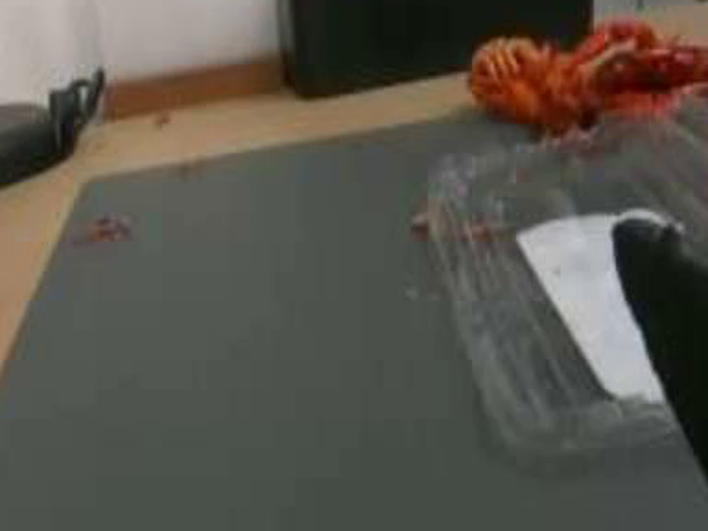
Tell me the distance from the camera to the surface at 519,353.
30.1 centimeters
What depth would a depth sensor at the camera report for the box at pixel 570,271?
34.7 centimeters
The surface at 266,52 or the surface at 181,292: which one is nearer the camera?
the surface at 181,292
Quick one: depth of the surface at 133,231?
46.1 centimeters
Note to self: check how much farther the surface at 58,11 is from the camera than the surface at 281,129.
12.7 centimeters
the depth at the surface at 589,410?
25.4 centimeters
